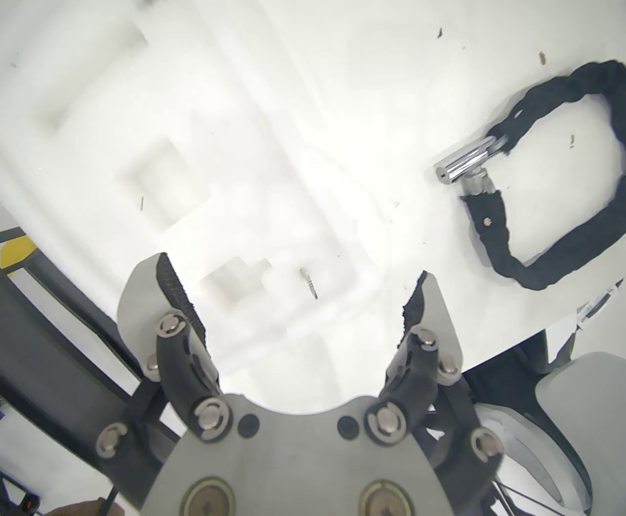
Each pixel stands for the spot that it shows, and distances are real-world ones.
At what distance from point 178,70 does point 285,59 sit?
0.078 meters

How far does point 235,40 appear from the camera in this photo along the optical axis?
12.8cm

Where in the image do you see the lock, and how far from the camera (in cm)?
(547,254), 22.8 cm

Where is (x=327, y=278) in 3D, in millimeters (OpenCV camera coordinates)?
(22, 13, 185)

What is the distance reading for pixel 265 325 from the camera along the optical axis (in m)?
0.200

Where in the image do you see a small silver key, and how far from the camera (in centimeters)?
(310, 281), 18.8 centimeters

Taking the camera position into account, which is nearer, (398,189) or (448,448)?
(448,448)

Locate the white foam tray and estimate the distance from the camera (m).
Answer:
[162, 122], 0.143 m

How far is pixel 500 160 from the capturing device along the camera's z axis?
19.8 cm

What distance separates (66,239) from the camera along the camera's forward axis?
0.155m

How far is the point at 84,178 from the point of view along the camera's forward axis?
150 mm

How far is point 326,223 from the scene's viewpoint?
0.166m

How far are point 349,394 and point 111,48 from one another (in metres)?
0.376

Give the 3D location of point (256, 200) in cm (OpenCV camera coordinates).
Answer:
(-3.0, -4.3, 16.3)

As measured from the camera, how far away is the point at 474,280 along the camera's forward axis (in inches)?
9.44

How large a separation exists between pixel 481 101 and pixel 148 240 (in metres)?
0.287

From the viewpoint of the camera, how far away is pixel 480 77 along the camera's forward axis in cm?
17.4

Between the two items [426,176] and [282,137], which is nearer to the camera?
[282,137]

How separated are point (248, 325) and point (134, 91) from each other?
0.596 ft

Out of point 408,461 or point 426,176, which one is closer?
point 408,461
